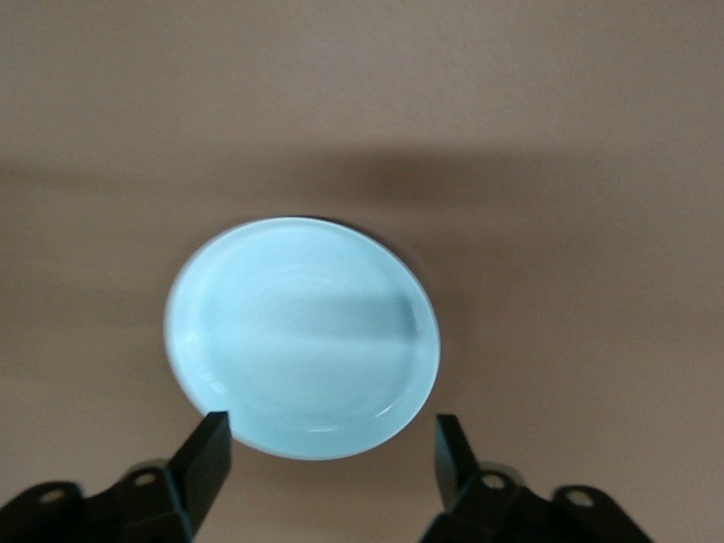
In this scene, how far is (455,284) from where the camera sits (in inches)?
11.55

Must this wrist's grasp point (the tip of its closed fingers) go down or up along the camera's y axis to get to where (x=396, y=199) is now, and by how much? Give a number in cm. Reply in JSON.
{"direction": "up", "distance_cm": 10.6}

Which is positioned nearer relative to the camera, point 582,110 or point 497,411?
point 582,110

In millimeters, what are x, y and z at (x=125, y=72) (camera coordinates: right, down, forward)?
(-146, -122, 263)

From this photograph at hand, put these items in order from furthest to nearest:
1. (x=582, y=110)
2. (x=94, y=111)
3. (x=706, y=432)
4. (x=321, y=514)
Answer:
(x=321, y=514), (x=706, y=432), (x=94, y=111), (x=582, y=110)

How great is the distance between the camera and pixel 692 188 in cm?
26.0

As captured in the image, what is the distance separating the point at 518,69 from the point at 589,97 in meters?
0.044

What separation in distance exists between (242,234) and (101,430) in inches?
8.74

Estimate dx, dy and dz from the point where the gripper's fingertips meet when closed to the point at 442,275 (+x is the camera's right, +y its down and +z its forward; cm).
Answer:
(6.3, -5.8, 12.8)

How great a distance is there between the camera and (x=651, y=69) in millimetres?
240

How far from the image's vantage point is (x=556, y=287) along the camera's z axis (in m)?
0.288

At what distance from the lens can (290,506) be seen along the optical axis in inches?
14.77

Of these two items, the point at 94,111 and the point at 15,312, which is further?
the point at 15,312

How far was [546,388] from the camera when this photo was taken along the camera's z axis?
0.315 metres

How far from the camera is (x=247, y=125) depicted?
268mm

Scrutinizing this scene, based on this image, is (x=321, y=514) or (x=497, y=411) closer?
(x=497, y=411)

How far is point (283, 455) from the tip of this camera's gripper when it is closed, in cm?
19.7

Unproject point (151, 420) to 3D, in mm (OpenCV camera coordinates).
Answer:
(-174, 120, 354)

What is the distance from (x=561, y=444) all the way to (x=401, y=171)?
239mm

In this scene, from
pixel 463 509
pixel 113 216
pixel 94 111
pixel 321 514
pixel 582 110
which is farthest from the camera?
pixel 321 514

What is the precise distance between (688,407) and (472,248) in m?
0.200

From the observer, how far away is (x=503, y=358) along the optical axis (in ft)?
1.015

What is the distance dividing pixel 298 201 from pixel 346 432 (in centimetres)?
17.7

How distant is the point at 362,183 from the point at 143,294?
7.04 inches

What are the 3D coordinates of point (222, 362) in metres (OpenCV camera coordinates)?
(-0.106, 0.067, 0.326)

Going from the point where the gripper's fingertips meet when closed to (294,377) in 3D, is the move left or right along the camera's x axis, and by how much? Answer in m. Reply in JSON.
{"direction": "left", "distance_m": 0.042}

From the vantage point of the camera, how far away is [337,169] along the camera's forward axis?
0.273m
